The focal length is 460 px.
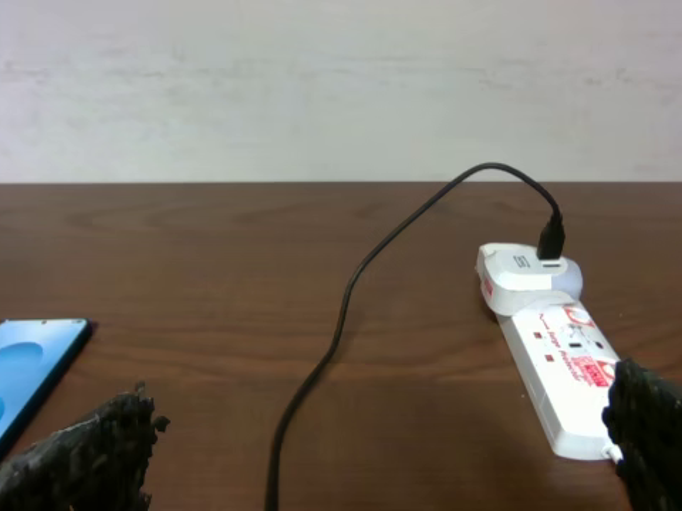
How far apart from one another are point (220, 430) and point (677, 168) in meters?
0.64

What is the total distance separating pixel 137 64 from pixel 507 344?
0.51m

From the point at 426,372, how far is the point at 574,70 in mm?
424

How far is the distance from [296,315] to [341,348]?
5.5 cm

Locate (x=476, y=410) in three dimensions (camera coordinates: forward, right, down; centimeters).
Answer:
(29.8, 8.9, 10.2)

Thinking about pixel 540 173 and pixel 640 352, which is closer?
pixel 640 352

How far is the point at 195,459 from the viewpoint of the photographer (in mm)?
274

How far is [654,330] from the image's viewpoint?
1.180 ft

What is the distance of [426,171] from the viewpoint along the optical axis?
60.5cm

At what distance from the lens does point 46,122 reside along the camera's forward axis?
0.59 metres

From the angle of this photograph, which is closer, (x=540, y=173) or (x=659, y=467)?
(x=659, y=467)

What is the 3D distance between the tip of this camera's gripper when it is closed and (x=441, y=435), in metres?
0.21

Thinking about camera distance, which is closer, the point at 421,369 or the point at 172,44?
the point at 421,369

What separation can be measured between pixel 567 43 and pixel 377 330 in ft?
1.35

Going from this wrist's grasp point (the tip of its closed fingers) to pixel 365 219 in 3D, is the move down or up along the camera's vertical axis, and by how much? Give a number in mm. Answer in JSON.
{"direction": "up", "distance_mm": 76}

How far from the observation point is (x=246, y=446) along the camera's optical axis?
28.1 centimetres

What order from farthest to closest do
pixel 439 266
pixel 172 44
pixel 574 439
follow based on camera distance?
pixel 172 44 → pixel 439 266 → pixel 574 439

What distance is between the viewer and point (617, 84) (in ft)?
1.76

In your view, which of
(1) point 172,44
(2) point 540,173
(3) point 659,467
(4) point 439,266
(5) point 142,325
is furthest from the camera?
(2) point 540,173

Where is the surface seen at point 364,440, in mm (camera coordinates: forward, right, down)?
(282, 15, 114)

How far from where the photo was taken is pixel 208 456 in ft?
0.91

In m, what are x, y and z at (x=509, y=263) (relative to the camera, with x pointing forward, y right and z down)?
(0.355, 0.132, 0.006)

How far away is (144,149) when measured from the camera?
607mm

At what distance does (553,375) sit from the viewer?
0.941 feet

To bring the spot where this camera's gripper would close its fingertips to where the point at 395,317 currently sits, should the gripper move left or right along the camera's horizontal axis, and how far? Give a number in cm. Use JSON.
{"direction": "right", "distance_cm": 4.2}

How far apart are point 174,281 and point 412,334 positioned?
22.3 centimetres

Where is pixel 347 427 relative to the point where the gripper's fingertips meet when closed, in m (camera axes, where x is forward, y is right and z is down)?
(0.195, 0.000, 0.074)
